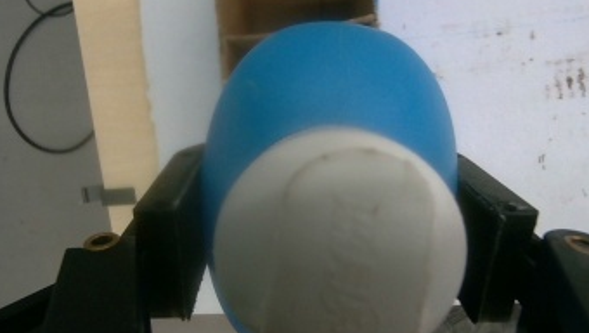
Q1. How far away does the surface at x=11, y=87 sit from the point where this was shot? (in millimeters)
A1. 1081

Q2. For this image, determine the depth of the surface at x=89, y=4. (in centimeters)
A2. 40.7

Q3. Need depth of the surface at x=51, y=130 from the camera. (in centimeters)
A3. 110.2

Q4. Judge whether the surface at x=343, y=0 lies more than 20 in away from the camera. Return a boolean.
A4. false

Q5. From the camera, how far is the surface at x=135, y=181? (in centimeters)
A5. 45.2

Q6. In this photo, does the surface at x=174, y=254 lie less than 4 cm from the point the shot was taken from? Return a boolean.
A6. false

